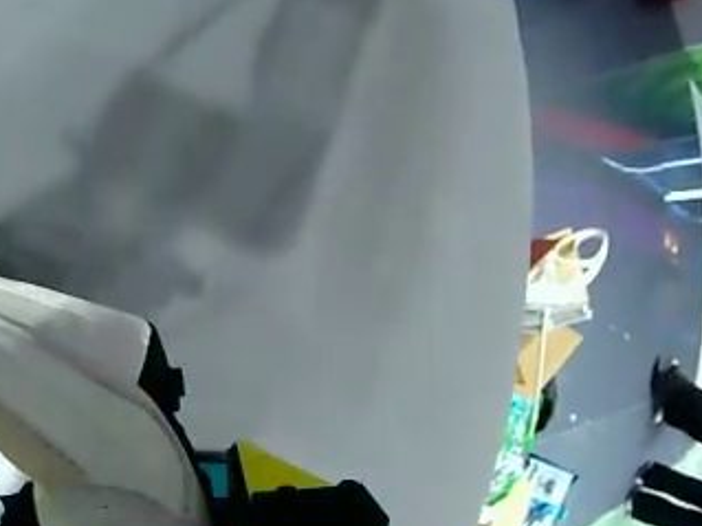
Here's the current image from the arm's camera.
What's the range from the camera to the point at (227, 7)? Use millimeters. I'd estimate 393mm.
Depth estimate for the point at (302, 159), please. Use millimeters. 429mm, roughly.
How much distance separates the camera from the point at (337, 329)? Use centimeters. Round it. The camera is 45cm from the point at (337, 329).
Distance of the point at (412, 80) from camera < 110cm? yes
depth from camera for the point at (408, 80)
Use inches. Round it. About 20in from the camera.
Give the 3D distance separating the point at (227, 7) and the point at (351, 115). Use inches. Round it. I'd say 6in.
